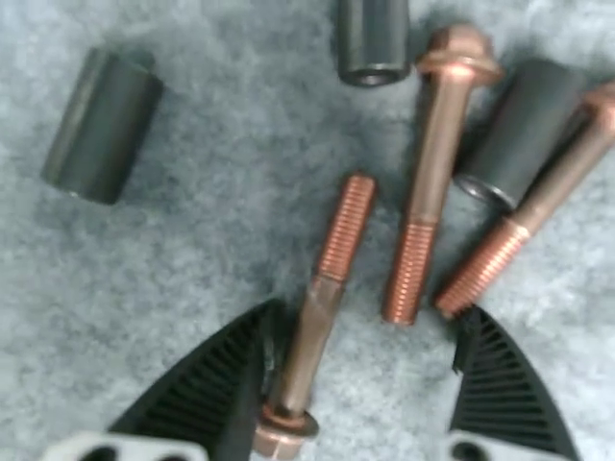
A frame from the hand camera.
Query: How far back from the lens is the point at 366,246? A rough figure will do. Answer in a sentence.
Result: I'd say 0.11 m.
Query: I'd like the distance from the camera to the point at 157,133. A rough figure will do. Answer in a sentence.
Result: The camera is 0.11 m from the point at 157,133.
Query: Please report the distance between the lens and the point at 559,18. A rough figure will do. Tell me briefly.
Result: Looks like 0.11 m.
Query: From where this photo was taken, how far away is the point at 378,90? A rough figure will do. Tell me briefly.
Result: Close to 0.11 m.
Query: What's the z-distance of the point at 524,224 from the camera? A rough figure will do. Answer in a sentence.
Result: The point at 524,224 sits about 0.11 m away.
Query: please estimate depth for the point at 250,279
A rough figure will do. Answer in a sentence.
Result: It's roughly 0.11 m from the lens.
